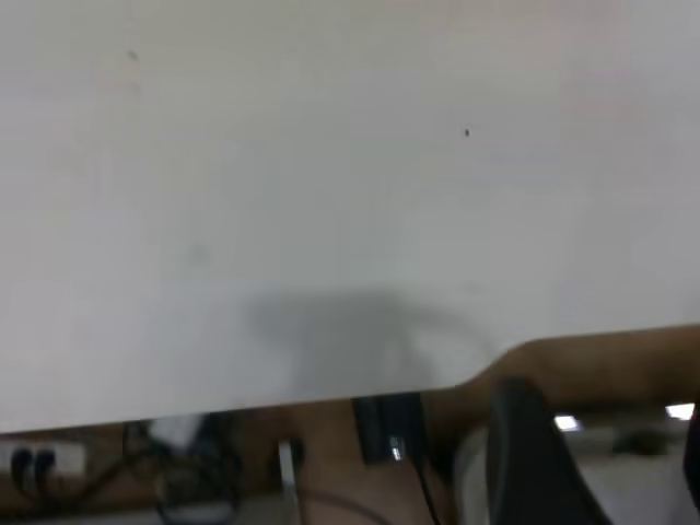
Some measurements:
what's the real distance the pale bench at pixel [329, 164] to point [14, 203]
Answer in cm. Approximately 18.6cm.
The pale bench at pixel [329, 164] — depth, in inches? Approximately 14.6in.
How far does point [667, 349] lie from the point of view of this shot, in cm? Approximately 38.3cm.
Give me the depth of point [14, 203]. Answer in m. Approximately 0.393m.
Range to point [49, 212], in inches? Approximately 15.2in.
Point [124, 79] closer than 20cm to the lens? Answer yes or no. No.
